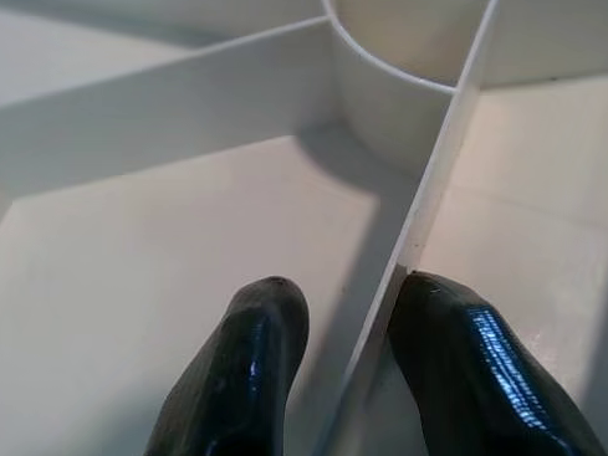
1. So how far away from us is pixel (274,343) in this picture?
Roughly 0.075 metres from the viewpoint.
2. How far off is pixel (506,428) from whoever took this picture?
Approximately 0.062 metres.
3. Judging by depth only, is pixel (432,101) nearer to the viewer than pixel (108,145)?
Yes.
